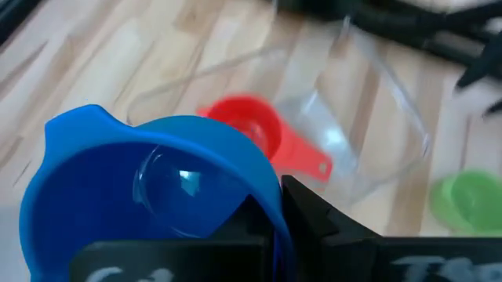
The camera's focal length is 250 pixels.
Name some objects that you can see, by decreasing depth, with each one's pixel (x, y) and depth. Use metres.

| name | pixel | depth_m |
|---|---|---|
| clear plastic container | [333, 87] | 0.349 |
| green measuring cup | [470, 202] | 0.305 |
| red measuring cup | [251, 115] | 0.290 |

